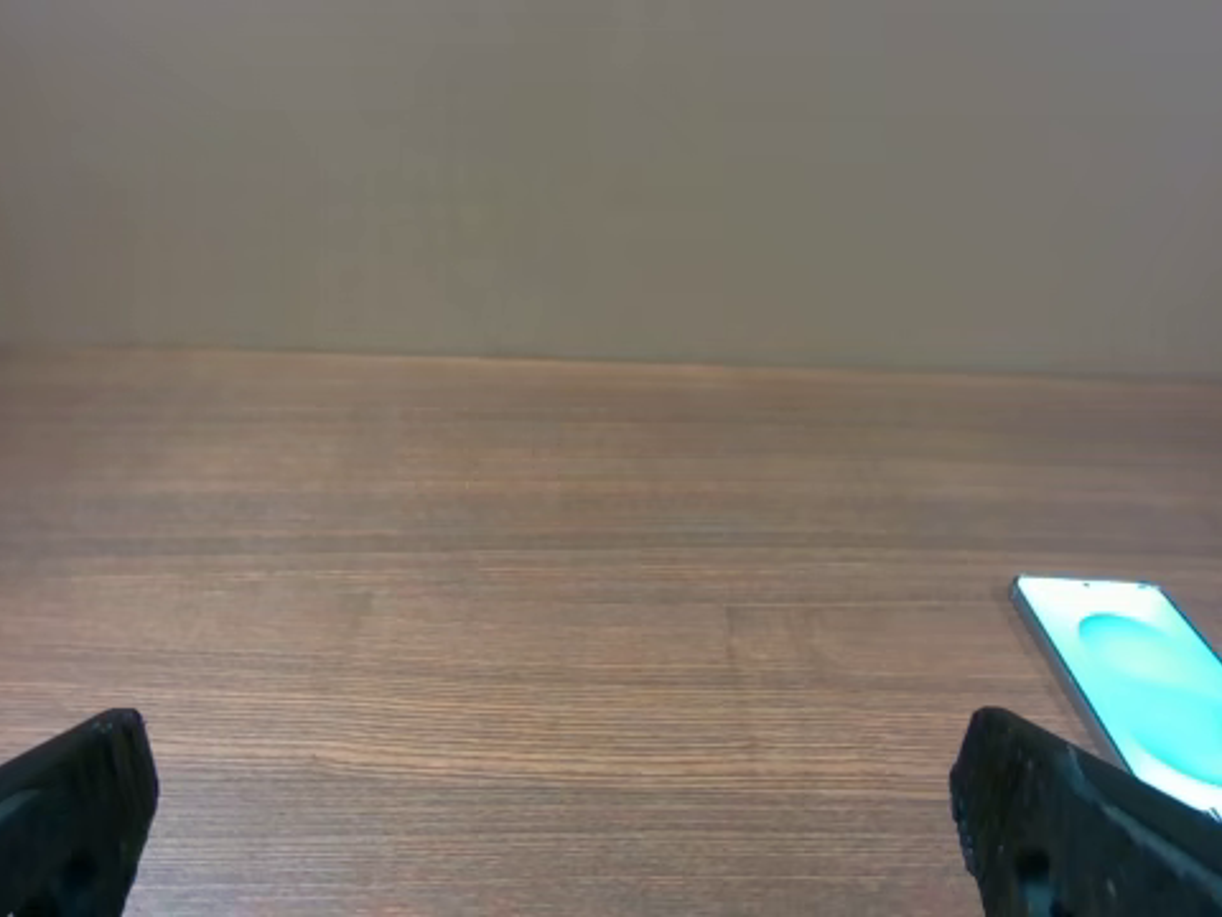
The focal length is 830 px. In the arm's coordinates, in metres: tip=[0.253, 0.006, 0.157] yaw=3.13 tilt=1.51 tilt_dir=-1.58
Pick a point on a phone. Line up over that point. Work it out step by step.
Phone: pixel (1190, 734)
Going straight down, the gripper lands: below the image
Gap right in the image ≈ 0.249 m
Gap up in the image ≈ 0.158 m
Image right, in the arm's axes = (cos(yaw), sin(yaw)) = (cos(3.13), sin(3.13)) = (-1.000, 0.012)
Image up, in the arm's axes = (-sin(yaw), cos(yaw)) = (-0.012, -1.000)
Move = gap right × image right + gap up × image up = 0.249 × (-1.000, 0.012) + 0.158 × (-0.012, -1.000) = (-0.251, -0.155) m
Goal = tip + move = (0.253, 0.006) + (-0.251, -0.155) = (0.002, -0.149) m
Distance to move = √((-0.251)² + (-0.155)²) = 0.295 m
Already lined up (within 0.02 m)? 0.295 ≥ 0.02, so no
